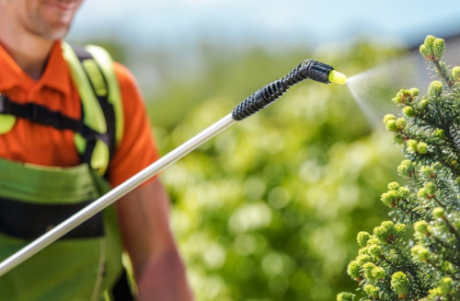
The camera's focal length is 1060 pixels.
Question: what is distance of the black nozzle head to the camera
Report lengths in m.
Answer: about 1.29 meters

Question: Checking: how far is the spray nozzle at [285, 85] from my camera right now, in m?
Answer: about 1.32 meters

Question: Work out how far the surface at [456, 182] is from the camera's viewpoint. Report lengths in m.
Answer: about 1.27 meters

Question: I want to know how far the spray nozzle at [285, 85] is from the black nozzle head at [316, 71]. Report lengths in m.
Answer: about 0.05 meters

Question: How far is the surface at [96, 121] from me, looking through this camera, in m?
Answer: about 1.65 meters

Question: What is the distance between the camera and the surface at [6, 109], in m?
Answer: about 1.59 meters

